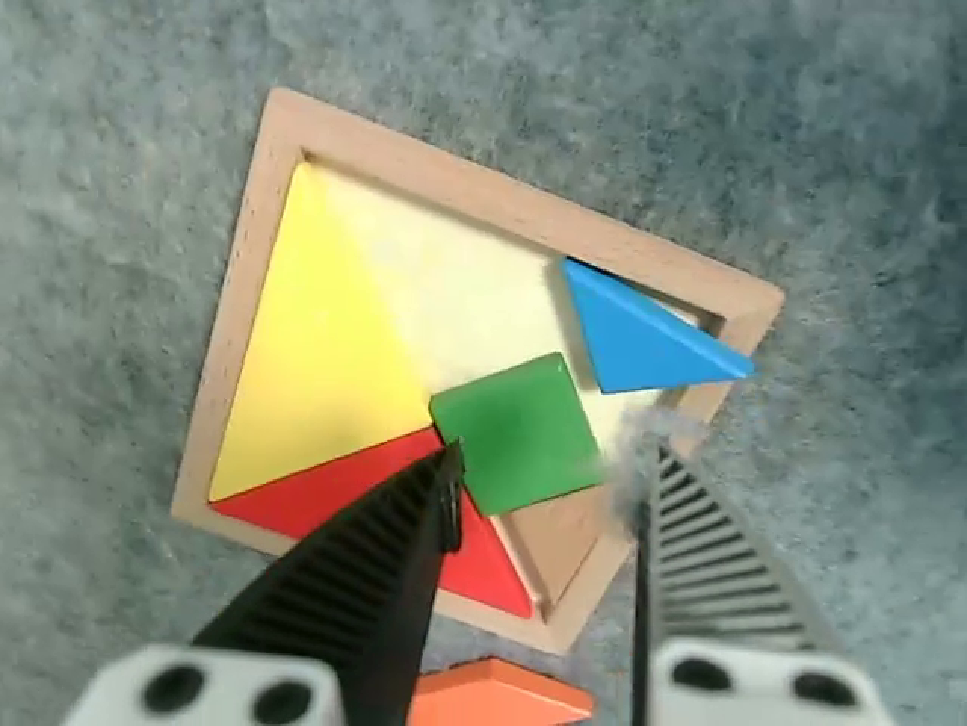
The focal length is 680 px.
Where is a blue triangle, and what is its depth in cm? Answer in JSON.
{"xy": [639, 344], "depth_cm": 15.4}
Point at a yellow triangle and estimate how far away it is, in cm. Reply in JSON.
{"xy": [330, 389], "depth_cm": 17.0}
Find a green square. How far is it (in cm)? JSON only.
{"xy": [519, 419], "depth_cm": 16.9}
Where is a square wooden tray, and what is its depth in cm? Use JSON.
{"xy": [568, 570], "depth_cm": 18.8}
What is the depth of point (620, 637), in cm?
20.8
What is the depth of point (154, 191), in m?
0.163
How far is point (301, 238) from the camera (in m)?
0.155
